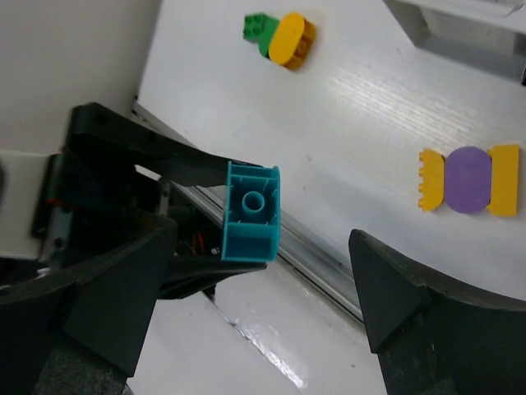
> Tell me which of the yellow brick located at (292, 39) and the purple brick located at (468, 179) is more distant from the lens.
yellow brick
